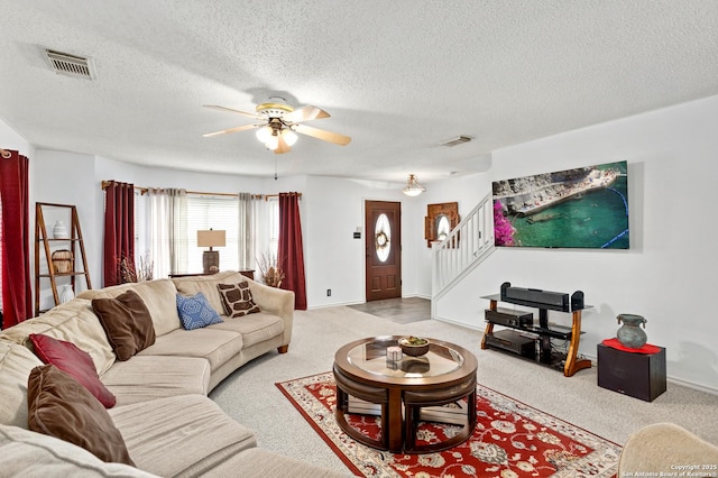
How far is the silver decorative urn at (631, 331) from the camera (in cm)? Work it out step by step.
Opposite edges: (631, 314), (631, 348)
Actual size: about 29.1 cm
Apparent size = 348 - 314 = 34 px
Focal length: about 370 px
Depth = focal length * actual size / apparent size = 370 * 29.1 / 34 = 316.7 cm
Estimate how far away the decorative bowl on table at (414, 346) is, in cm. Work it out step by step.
Opposite edges: (398, 342), (429, 347)
Actual size: about 23.7 cm
Apparent size = sqrt((429 - 398)^2 + (347 - 342)^2) = 31 px
Depth = focal length * actual size / apparent size = 370 * 23.7 / 31 = 282.9 cm
